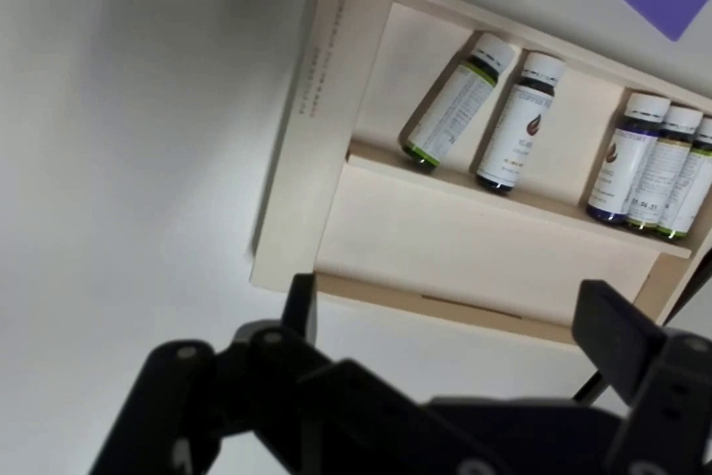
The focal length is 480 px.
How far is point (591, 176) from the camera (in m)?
0.320
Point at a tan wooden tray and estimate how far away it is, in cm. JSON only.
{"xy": [293, 198], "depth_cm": 27.6}
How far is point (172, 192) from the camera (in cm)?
29.3
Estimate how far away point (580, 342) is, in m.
0.157
